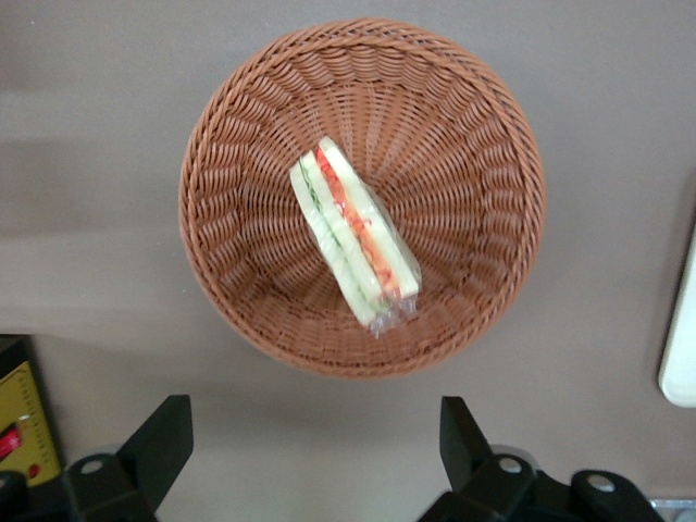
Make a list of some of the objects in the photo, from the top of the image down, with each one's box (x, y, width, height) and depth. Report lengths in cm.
1. brown wicker basket: [179, 18, 366, 360], 35.8 cm
2. wrapped sandwich: [290, 138, 131, 198], 28.8 cm
3. yellow and black box: [0, 335, 64, 152], 43.8 cm

